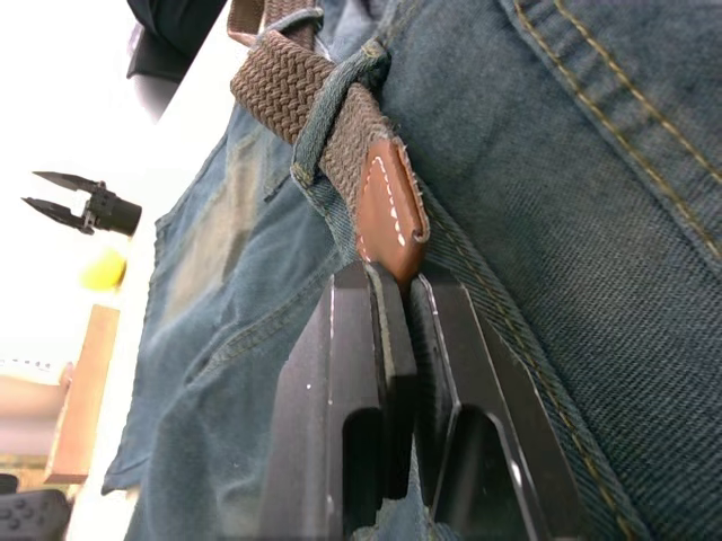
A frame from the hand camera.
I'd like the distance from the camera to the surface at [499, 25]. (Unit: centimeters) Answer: 12.3 cm.
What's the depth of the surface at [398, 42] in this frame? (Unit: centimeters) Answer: 15.0 cm.
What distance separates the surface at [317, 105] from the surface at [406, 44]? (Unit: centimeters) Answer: 3.6 cm.
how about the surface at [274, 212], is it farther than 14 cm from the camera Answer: Yes.
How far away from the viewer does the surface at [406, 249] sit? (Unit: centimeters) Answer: 8.4 cm.
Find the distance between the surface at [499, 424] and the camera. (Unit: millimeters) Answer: 57 mm.
